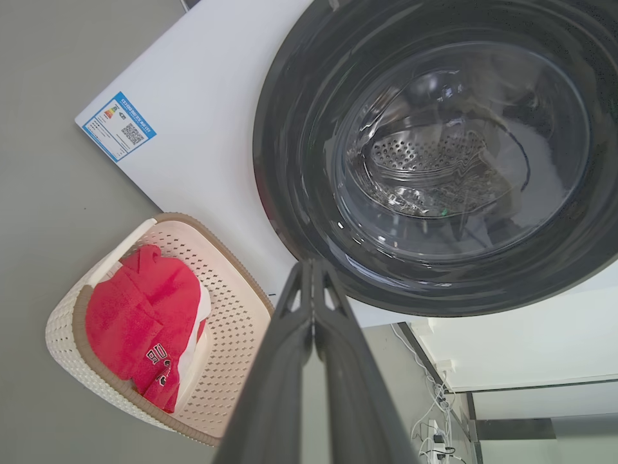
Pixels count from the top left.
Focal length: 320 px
At what distance from the camera does the washing machine located at <196, 128> appear (cm)? Return JSON.

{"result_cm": 42.0}

I want to know how far pixel <97, 102> is from the camera. (in cm) Return JSON.

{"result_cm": 42.7}

Say which is nearer to the lens: pixel <70, 386> or the laundry basket located at <66, 335>. Return JSON.

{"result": "laundry basket located at <66, 335>"}

What's the straight distance from the laundry basket located at <66, 335> over to the washing machine located at <196, 128> (cm)? Return JSON.

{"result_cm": 28.2}

I need the actual distance from pixel <470, 280> to pixel <70, 386>, not the on-screen one. (in cm) Return JSON.

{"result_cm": 56.6}

What's the range from the camera to pixel <404, 144> (cm)? Return JSON.

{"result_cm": 40.3}

Where along the depth axis is pixel <477, 421>, counting from the camera (cm)? Return JSON.

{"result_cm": 161.3}

How far back from the lens is pixel <498, 343> (cm)? Return JSON.

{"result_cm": 118.1}

